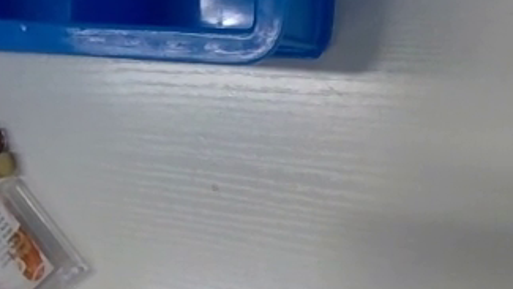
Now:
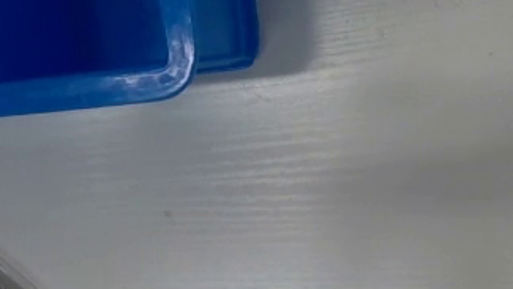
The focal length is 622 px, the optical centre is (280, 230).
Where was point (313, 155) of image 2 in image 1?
[371, 155]
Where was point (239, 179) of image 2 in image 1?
[293, 165]
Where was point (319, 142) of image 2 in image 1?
[380, 144]
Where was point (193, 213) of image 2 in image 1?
[239, 192]
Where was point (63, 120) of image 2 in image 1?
[130, 77]
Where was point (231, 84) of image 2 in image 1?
[304, 71]
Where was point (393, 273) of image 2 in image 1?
[428, 287]
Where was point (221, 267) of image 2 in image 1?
[257, 250]
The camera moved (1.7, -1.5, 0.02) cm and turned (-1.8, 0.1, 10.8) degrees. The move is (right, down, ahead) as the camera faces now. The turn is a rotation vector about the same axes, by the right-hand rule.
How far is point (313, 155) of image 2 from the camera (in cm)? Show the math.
Same point in image 1: (371, 155)
Lens distortion: small
Without the rotation = (371, 155) rotated by (1.8, -0.1, -10.8) degrees = (353, 120)
Parallax in x = 353 − 313 = 40 px
Pixels from centre = 353 − 280 = 73 px
Depth = (focal length × move right − pixels from centre × move ahead) ÷ parallax = (622 × 1.7 − 73 × 0.02) ÷ 40 = (1057.4 − 1.46) ÷ 40 = 1055.94 ÷ 40 = 26.4 cm
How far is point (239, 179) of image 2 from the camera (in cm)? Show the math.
Same point in image 1: (293, 165)
Lens distortion: small
Without the rotation = (293, 165) rotated by (1.8, -0.1, -10.8) degrees = (278, 144)
Parallax in x = 278 − 239 = 39 px
Pixels from centre = 278 − 280 = -2 px
Depth = (focal length × move right − pixels from centre × move ahead) ÷ parallax = (622 × 1.7 − (-2) × 0.02) ÷ 39 = (1057.4 − (-0.04)) ÷ 39 = 1057.44 ÷ 39 = 27.1 cm
